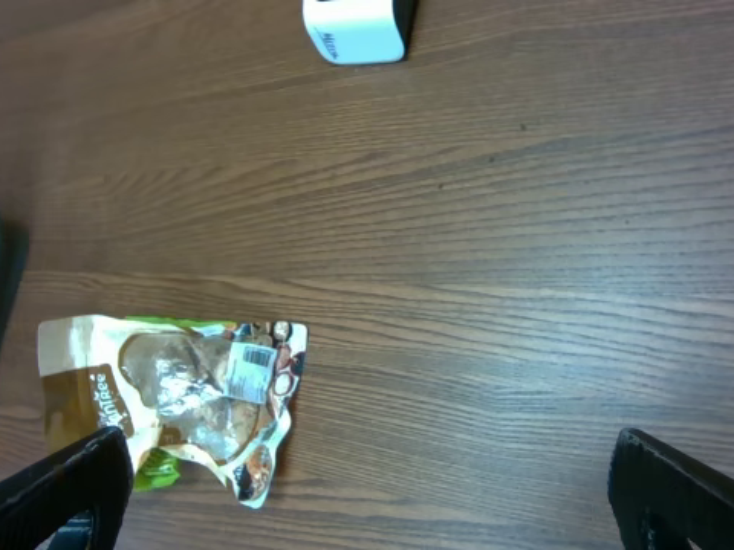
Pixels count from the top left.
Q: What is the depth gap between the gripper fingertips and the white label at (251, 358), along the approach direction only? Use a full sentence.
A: Ignoring sideways offset, the white label at (251, 358) is ahead of the fingertips along the approach axis by 299mm.
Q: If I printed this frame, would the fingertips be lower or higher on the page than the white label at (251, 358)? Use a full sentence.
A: The fingertips are lower in the frame.
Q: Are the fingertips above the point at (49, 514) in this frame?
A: Yes.
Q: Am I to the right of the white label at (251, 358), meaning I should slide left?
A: yes
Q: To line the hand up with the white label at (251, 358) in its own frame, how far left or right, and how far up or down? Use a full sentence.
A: To line the gripper up with the white label at (251, 358) in its own frame, it should move 105mm left and 183mm down.
